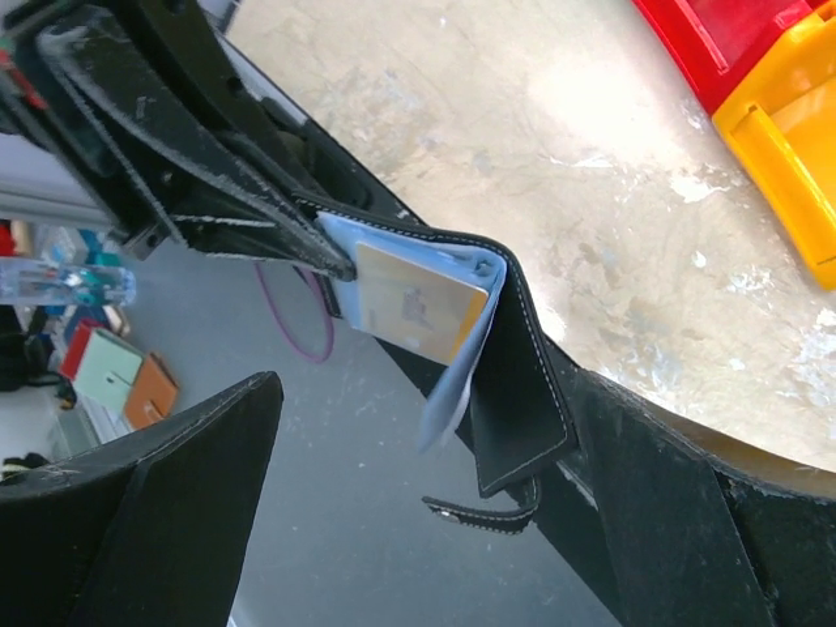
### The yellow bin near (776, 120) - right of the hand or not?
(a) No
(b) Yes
(b) Yes

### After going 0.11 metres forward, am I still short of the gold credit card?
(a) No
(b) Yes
(a) No

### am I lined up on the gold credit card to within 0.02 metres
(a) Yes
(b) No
(b) No

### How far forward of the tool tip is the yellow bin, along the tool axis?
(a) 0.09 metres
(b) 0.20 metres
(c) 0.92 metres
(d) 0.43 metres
(b) 0.20 metres

